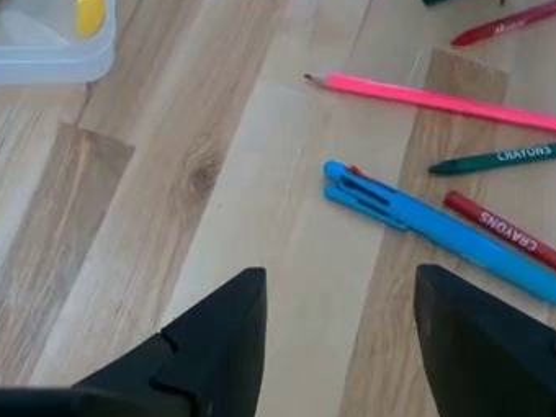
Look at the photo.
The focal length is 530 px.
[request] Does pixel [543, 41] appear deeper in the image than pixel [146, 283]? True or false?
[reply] True
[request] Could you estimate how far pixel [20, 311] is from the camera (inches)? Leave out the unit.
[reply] 9.4
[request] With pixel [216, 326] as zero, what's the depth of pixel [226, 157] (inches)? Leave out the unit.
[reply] 7.5
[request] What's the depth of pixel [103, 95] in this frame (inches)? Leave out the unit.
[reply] 10.7
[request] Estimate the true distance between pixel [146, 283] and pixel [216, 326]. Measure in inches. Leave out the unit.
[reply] 7.0
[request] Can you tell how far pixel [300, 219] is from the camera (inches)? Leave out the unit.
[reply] 10.3
